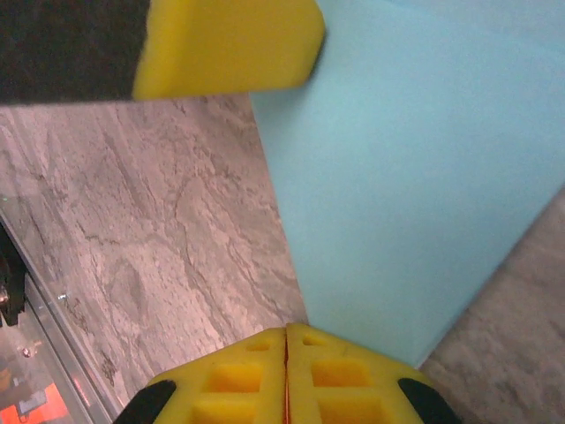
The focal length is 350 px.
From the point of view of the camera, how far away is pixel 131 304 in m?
0.16

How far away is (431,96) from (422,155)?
0.01 m

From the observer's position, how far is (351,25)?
0.235 feet

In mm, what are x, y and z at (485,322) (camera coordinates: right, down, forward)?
(38, 21, 64)

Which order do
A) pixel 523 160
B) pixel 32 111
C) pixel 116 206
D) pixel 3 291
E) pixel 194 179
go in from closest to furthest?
pixel 523 160, pixel 194 179, pixel 116 206, pixel 32 111, pixel 3 291

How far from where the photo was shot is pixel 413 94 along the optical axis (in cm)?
6.6

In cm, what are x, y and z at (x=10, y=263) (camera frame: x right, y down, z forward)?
(-21.2, 4.0, 26.5)

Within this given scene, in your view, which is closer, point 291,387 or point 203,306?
point 291,387

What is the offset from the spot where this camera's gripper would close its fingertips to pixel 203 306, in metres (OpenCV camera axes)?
(-0.029, -0.002, 0.027)

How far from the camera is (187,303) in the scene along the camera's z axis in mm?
127

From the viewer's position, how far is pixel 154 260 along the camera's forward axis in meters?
0.14

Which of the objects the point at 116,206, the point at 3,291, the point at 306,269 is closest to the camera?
the point at 306,269

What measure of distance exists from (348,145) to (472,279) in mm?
36

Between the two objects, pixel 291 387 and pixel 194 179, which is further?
pixel 194 179

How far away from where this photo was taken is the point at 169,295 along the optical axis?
0.13 metres

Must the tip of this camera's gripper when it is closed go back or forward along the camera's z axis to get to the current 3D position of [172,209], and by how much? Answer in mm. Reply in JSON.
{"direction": "forward", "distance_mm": 31}

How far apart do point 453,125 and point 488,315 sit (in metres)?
0.04

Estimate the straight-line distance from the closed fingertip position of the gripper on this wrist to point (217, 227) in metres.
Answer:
0.04

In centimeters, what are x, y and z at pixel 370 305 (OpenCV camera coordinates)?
(2.0, 2.1, 7.8)

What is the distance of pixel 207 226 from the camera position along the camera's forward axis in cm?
11.3

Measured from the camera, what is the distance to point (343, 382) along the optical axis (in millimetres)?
73

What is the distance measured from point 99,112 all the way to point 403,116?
13.4 centimetres

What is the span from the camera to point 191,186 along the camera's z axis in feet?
0.38

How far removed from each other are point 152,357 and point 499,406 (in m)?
0.13

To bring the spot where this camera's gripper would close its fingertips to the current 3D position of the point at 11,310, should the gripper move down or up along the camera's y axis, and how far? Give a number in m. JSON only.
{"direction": "down", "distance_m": 0.046}

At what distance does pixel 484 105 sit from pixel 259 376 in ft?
0.22

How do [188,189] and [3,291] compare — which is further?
[3,291]
